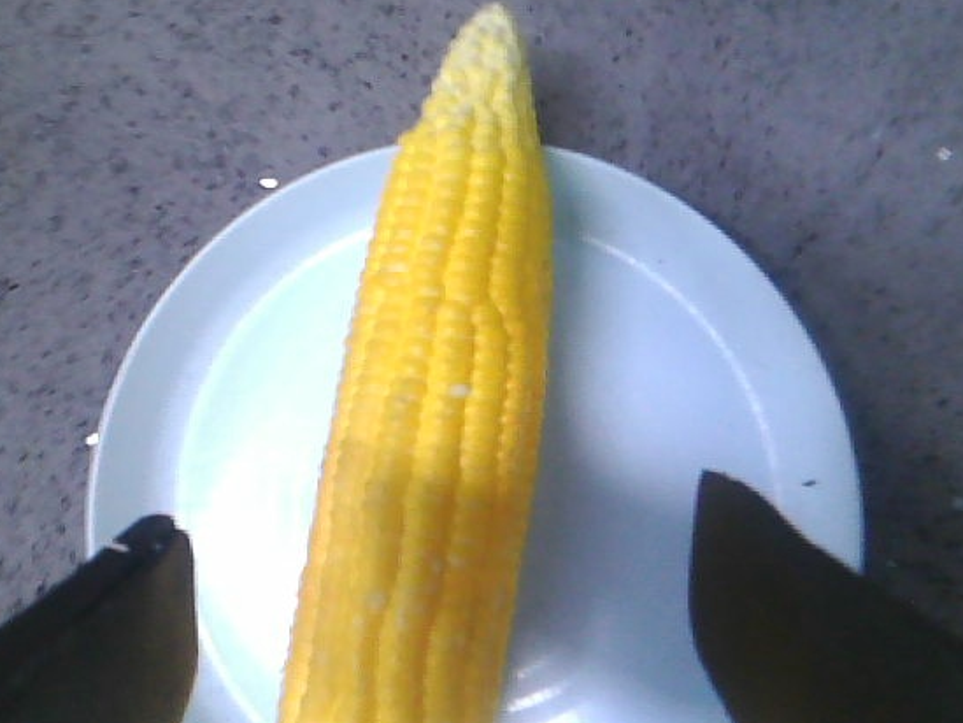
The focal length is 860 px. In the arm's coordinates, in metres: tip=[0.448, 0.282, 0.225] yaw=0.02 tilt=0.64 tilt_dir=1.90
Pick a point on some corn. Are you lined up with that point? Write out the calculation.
Corn: pixel (437, 464)
Spot straight below the gripper: (526, 564)
Gap right in the image: about -0.015 m
Gap up in the image: about 0.020 m
Image right, in the arm's axes = (cos(yaw), sin(yaw)) = (cos(0.02), sin(0.02)) = (1.000, 0.020)
Image up, in the arm's axes = (-sin(yaw), cos(yaw)) = (-0.020, 1.000)
Move = gap right * image right + gap up * image up = -0.015 * (1.000, 0.020) + 0.020 * (-0.020, 1.000) = (-0.015, 0.020) m
Goal = tip + move = (0.448, 0.282) + (-0.015, 0.020) = (0.433, 0.302) m
Length of the move = sqrt((-0.015)^2 + 0.020^2) = 0.025 m
Lined up (within 0.02 m)? 0.025 >= 0.02, so no
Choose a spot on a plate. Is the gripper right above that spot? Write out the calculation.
Plate: pixel (665, 392)
Spot straight below the gripper: (526, 564)
Gap right in the image: about 0.032 m
Gap up in the image: about 0.040 m
Image right, in the arm's axes = (cos(yaw), sin(yaw)) = (cos(0.02), sin(0.02)) = (1.000, 0.020)
Image up, in the arm's axes = (-sin(yaw), cos(yaw)) = (-0.020, 1.000)
Move = gap right * image right + gap up * image up = 0.032 * (1.000, 0.020) + 0.040 * (-0.020, 1.000) = (0.031, 0.041) m
Goal = tip + move = (0.448, 0.282) + (0.031, 0.041) = (0.479, 0.323) m
Length of the move = sqrt(0.031^2 + 0.041^2) = 0.051 m
Lined up (within 0.02 m)? 0.051 >= 0.02, so no
